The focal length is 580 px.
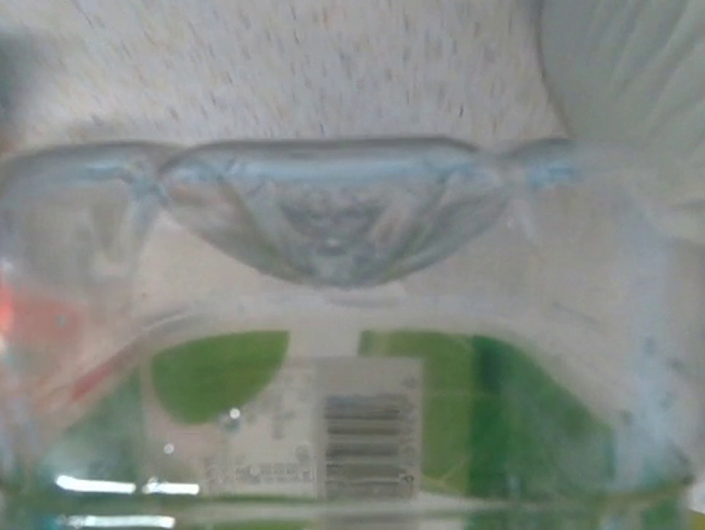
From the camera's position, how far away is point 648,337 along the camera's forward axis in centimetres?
24.5

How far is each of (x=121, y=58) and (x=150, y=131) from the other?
0.155 ft

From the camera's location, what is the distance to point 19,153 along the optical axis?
277mm

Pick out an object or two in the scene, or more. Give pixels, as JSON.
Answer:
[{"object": "clear green-labelled bottle", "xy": [343, 358]}]

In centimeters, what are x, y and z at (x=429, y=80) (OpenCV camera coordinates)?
(3.7, -9.0, 28.2)

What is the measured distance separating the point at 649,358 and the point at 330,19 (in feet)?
0.717

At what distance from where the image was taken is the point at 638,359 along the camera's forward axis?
24.3 centimetres

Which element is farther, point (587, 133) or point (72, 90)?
point (72, 90)

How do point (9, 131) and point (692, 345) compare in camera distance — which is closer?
point (692, 345)

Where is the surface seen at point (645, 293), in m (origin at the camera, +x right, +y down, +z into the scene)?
(0.123, 0.012, 0.246)

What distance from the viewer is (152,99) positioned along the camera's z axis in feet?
0.940

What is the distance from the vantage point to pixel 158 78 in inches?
11.40

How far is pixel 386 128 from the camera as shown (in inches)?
10.87

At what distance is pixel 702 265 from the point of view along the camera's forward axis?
24.9 centimetres

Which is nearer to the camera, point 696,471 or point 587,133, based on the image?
point 696,471

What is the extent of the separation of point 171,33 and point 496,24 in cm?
16.6

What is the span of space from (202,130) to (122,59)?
0.062 metres

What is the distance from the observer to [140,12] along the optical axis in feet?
0.987
